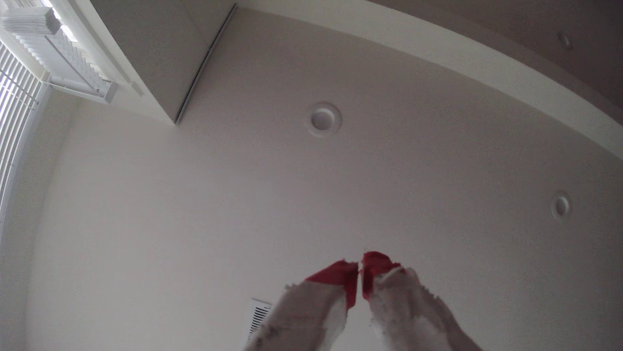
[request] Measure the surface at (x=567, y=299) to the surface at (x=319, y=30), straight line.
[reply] Best guess: 118.0 cm.
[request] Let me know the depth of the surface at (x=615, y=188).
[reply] It's about 109.7 cm away.
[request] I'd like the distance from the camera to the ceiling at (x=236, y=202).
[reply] I'd estimate 105.2 cm.
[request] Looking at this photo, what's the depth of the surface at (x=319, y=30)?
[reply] The depth is 118.0 cm.
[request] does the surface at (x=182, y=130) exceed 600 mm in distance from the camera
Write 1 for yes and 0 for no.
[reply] 1
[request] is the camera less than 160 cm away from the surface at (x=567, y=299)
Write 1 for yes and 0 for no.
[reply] 1
